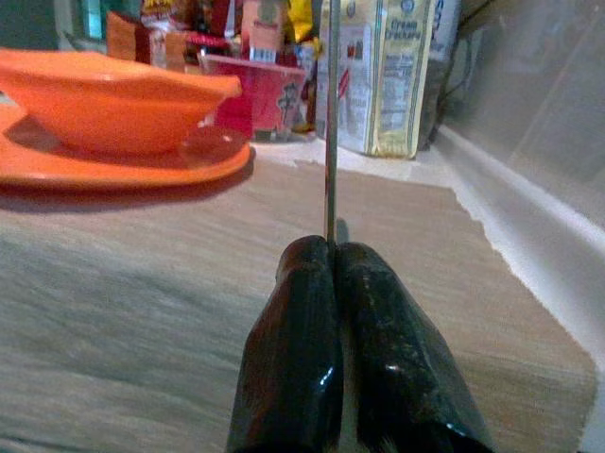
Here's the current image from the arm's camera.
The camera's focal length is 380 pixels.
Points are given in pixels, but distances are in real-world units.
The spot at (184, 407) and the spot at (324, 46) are 449 mm apart.
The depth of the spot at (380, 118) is 443 mm.
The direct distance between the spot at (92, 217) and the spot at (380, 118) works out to 344 mm.
